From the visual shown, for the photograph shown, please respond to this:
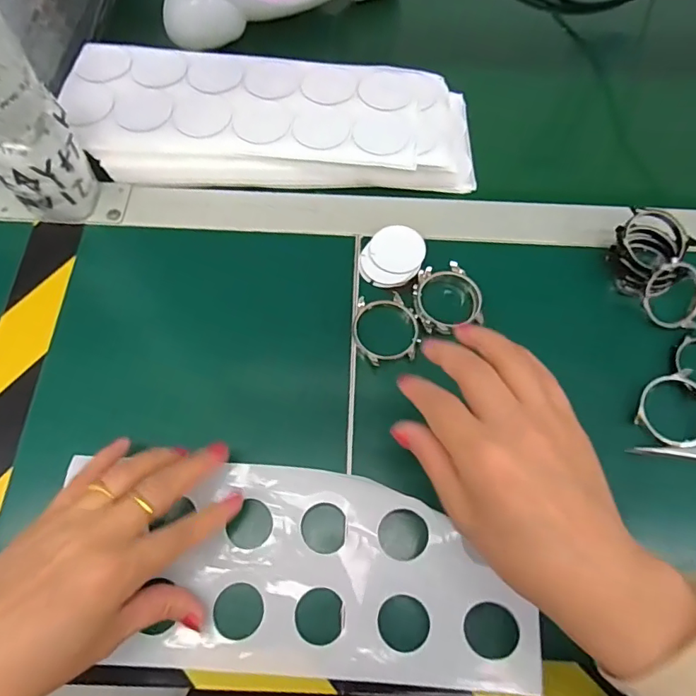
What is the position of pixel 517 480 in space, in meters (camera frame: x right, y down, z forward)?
(0.071, 0.056, 0.205)

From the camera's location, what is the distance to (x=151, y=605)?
25.3 centimetres

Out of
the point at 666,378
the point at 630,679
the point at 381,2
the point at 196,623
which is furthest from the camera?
the point at 381,2

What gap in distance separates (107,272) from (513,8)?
493 millimetres

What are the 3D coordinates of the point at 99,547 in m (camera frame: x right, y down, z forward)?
(-0.115, 0.093, 0.228)

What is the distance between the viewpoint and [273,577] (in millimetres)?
284

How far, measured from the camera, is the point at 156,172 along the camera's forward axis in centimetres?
39.1

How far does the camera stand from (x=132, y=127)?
0.378 meters

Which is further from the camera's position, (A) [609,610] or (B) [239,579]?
(B) [239,579]

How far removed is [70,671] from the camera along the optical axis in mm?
221

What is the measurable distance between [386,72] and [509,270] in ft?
0.644

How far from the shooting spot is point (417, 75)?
0.414m

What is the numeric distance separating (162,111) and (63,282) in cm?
15.1

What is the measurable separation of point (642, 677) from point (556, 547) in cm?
5.7

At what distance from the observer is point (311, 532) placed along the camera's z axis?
0.290 meters

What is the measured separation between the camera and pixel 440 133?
38.9 centimetres

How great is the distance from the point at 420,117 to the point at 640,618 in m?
0.352

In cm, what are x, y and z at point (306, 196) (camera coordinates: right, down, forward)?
(-3.5, -12.8, 41.5)

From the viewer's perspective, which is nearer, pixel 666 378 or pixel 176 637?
pixel 176 637

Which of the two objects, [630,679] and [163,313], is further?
[163,313]

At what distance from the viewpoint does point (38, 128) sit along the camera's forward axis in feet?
1.036

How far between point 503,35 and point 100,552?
23.65 inches

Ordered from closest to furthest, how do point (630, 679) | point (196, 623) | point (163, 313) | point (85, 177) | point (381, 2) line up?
point (630, 679) < point (196, 623) < point (85, 177) < point (163, 313) < point (381, 2)
